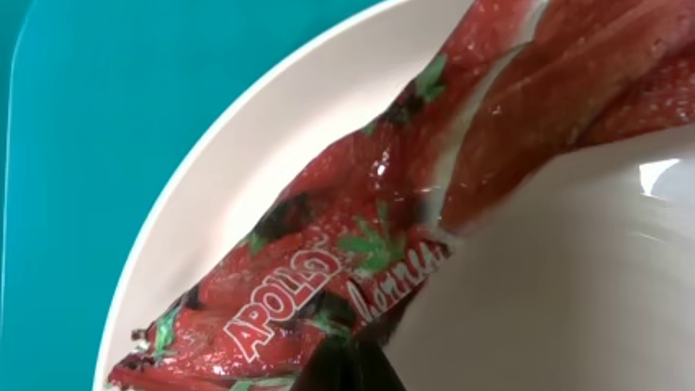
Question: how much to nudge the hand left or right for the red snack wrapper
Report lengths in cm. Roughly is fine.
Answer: 5 cm right

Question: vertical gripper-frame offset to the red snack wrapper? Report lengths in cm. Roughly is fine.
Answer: 6 cm up

